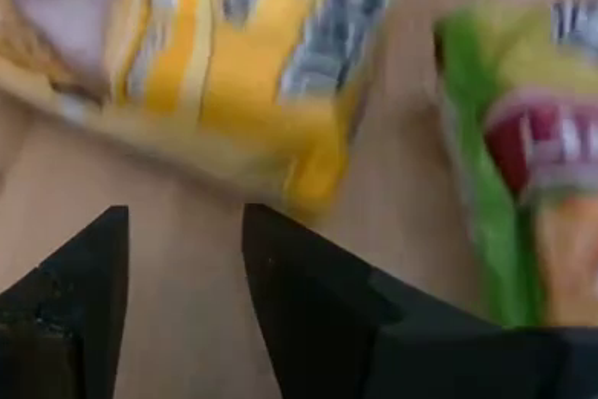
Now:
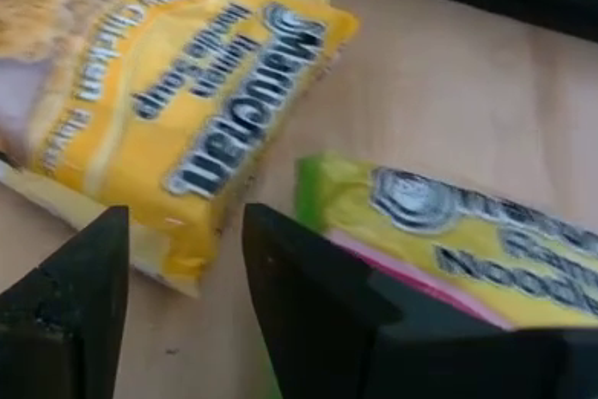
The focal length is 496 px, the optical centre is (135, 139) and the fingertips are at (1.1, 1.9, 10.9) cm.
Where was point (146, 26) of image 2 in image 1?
out of view
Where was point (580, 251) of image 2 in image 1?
out of view
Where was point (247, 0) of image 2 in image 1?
out of view
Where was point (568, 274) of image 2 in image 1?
out of view
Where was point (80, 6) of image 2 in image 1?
out of view
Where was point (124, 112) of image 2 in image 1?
[211, 14]
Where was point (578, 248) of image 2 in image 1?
out of view
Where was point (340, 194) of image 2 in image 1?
[513, 44]
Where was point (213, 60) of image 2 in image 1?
out of view
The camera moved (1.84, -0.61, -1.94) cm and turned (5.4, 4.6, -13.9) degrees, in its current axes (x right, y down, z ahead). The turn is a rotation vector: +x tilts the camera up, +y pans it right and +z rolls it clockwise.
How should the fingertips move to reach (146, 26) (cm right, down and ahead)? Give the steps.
Match in image 1: out of view, so can't triangulate
Estimated depth ≈ 15.7 cm
Right of the camera = (x − centre x) × depth ÷ focal length = (146 − 135) × 15.7 ÷ 496 = 0.3 cm
Down from the camera = (y − centre y) × depth ÷ focal length = (26 − 139) × 15.7 ÷ 496 = -3.6 cm
From the fingertips = (right, down, depth) − fingertips = (0.3, -3.6, 15.7) − (1.1, 1.9, 10.9) = (-0.8, -5.5, 4.8) cm
Would the fingertips close on that exact spot? no
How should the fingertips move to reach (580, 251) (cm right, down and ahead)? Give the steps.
Match in image 1: out of view, so can't triangulate
Estimated depth ≈ 11.8 cm
Right of the camera = (x − centre x) × depth ÷ focal length = (580 − 135) × 11.8 ÷ 496 = 10.6 cm
Down from the camera = (y − centre y) × depth ÷ focal length = (251 − 139) × 11.8 ÷ 496 = 2.7 cm
From the fingertips = (right, down, depth) − fingertips = (10.6, 2.7, 11.8) − (1.1, 1.9, 10.9) = (9.5, 0.8, 0.9) cm
Would the fingertips close on that exact spot? no
